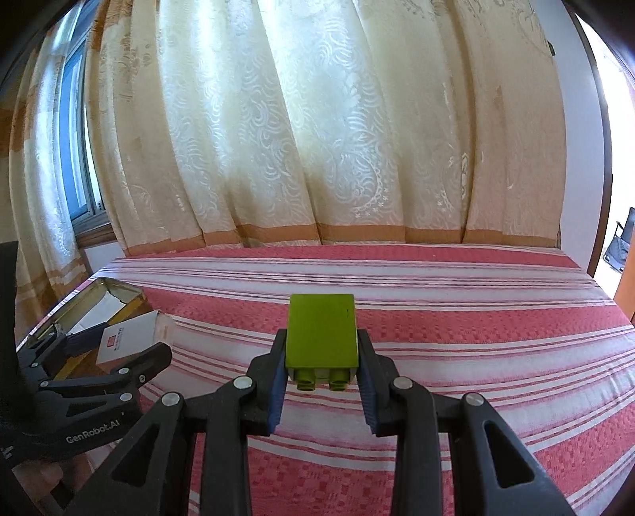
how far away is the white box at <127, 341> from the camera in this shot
About 5 inches
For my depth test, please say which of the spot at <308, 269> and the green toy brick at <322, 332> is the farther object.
The spot at <308, 269>
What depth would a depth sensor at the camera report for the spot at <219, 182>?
About 16 inches
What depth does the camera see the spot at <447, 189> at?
About 13 inches
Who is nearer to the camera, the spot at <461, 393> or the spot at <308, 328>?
The spot at <308, 328>
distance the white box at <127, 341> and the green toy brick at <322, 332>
About 6 inches
